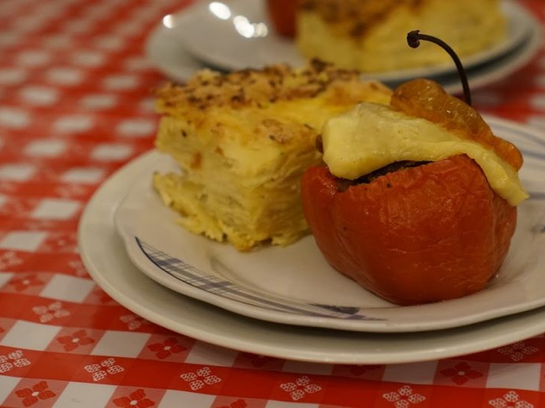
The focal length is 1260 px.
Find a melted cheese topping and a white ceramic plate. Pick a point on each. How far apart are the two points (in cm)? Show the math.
Melted cheese topping: pixel (406, 142), depth ≈ 57.4 cm
White ceramic plate: pixel (330, 340), depth ≈ 55.0 cm
Difference across the image ≈ 9.3 cm
Depth difference = 57.4 - 55.0 = 2.4 cm
Straight-line distance = √(difference across the image² + depth difference²) = √(9.3² + 2.4²) = 9.6 cm
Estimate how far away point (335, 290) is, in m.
0.61
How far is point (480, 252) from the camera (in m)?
0.57
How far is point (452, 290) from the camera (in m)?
0.58
